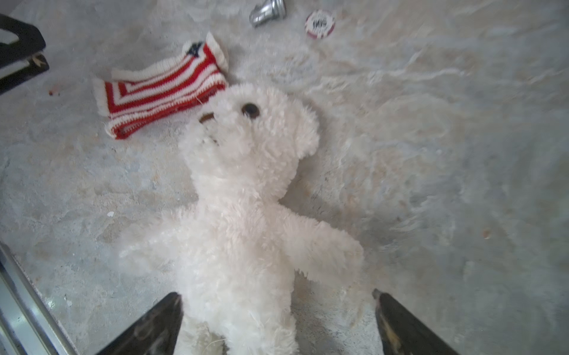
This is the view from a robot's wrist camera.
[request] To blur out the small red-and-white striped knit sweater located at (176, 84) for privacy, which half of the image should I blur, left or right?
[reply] left
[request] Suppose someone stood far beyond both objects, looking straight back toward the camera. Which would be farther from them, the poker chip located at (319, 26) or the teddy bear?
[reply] the teddy bear
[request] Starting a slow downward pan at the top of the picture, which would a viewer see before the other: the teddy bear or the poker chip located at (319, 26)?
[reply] the poker chip
